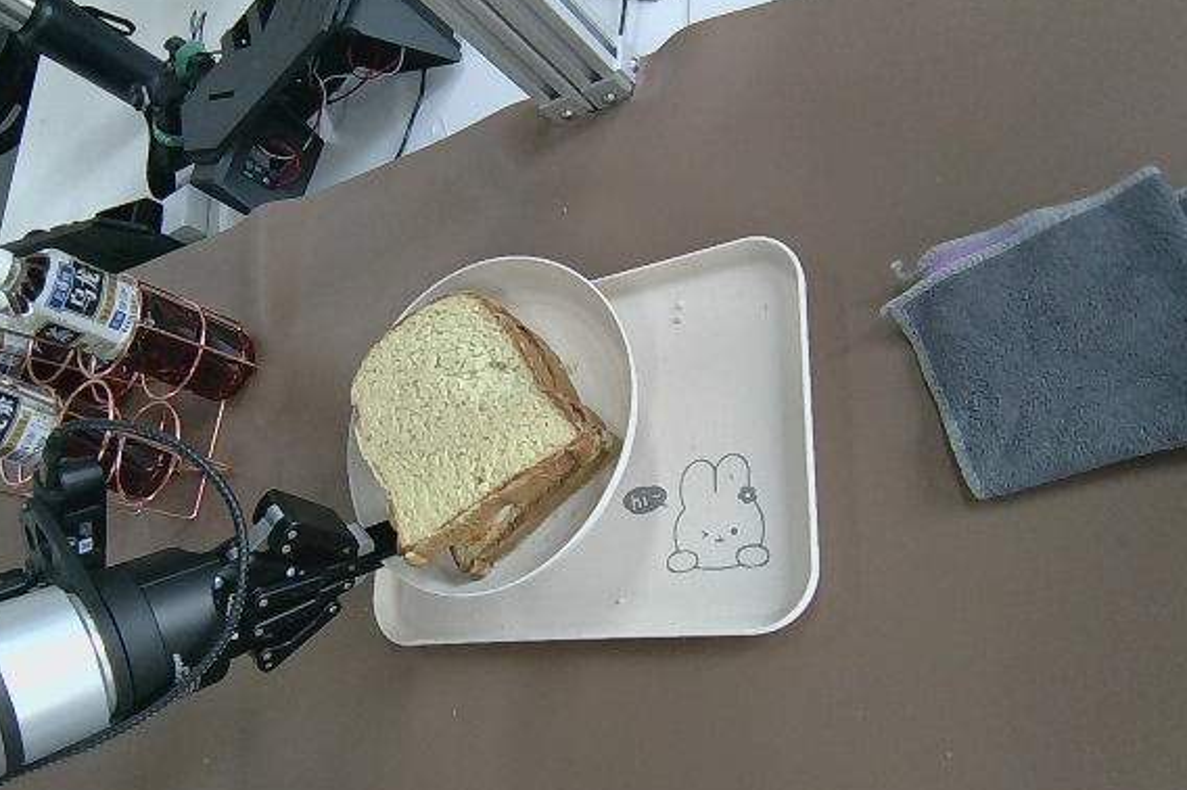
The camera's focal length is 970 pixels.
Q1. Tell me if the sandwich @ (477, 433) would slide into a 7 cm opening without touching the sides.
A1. No.

